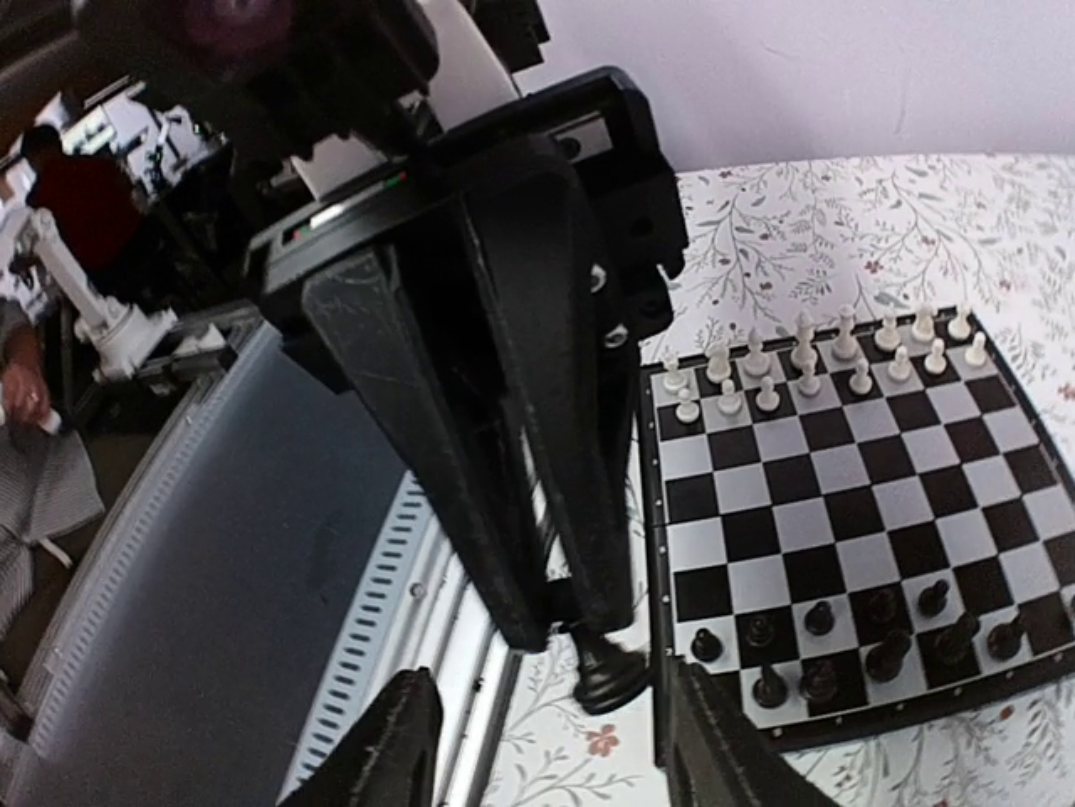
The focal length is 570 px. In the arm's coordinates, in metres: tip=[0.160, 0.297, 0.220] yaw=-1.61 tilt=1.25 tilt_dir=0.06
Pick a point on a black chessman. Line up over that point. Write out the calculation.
Black chessman: pixel (886, 656)
Spot straight below the gripper: (676, 792)
Offset right in the image ≈ 0.114 m
Offset up in the image ≈ 0.041 m
Image right, in the arm's axes = (cos(yaw), sin(yaw)) = (cos(-1.61), sin(-1.61)) = (-0.039, -0.999)
Image up, in the arm's axes = (-sin(yaw), cos(yaw)) = (0.999, -0.039)
Move = offset right × image right + offset up × image up = 0.114 × (-0.039, -0.999) + 0.041 × (0.999, -0.039) = (0.037, -0.115) m
Goal = tip + move = (0.160, 0.297) + (0.037, -0.115) = (0.197, 0.182) m
Length of the move = √(0.037² + (-0.115)²) = 0.121 m
Already lined up (within 0.02 m)? 0.121 ≥ 0.02, so no
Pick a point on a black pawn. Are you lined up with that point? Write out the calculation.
Black pawn: pixel (818, 621)
Spot straight below the gripper: (676, 792)
Offset right in the image ≈ 0.086 m
Offset up in the image ≈ 0.069 m
Image right, in the arm's axes = (cos(yaw), sin(yaw)) = (cos(-1.61), sin(-1.61)) = (-0.039, -0.999)
Image up, in the arm's axes = (-sin(yaw), cos(yaw)) = (0.999, -0.039)
Move = offset right × image right + offset up × image up = 0.086 × (-0.039, -0.999) + 0.069 × (0.999, -0.039) = (0.066, -0.089) m
Goal = tip + move = (0.160, 0.297) + (0.066, -0.089) = (0.226, 0.208) m
Length of the move = √(0.066² + (-0.089)²) = 0.111 m
Lined up (within 0.02 m)? 0.111 ≥ 0.02, so no
